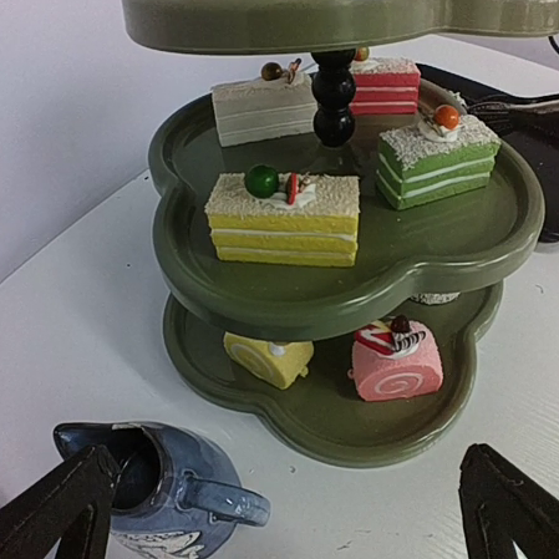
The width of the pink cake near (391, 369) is 5.7 centimeters.
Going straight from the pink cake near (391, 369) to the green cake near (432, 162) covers 12.6 centimeters.
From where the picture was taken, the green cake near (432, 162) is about 19.8 centimeters away.
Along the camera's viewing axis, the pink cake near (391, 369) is 24.9 centimeters out.
